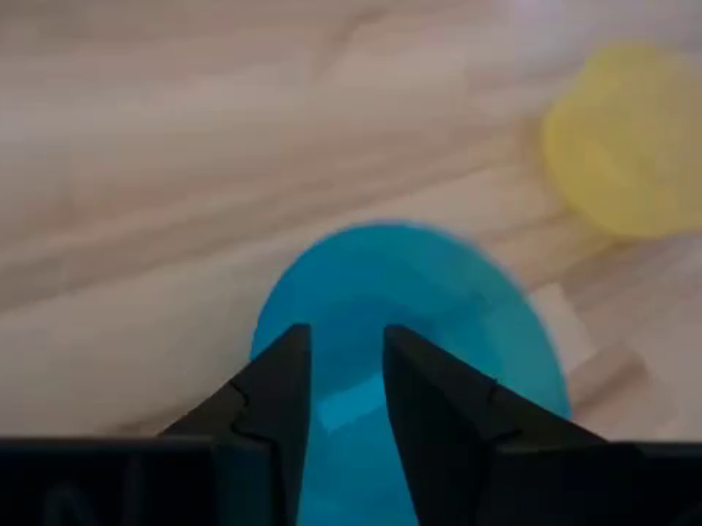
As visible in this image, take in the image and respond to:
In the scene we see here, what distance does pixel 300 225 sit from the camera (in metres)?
0.216

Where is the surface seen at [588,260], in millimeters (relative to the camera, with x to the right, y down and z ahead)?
(134, -1, 280)

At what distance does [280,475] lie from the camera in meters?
0.065

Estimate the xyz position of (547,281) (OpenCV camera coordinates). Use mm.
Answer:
(104, 10, 263)

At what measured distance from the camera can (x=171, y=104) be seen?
21.2cm

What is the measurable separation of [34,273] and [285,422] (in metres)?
0.146

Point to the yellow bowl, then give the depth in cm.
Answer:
(648, 139), 33.3 cm

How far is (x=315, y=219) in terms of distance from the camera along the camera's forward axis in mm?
220

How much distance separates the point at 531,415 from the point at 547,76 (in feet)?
1.049

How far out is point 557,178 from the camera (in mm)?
294

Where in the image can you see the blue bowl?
(423, 322)

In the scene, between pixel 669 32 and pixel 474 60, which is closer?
pixel 474 60

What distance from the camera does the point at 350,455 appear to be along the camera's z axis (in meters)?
0.186

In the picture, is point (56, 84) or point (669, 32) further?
point (669, 32)

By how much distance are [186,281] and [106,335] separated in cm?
3.6

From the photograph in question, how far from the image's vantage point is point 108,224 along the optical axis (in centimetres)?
18.2

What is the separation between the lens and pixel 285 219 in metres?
0.214

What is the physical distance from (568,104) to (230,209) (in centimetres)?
22.1

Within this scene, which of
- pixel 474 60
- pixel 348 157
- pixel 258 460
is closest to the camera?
pixel 258 460
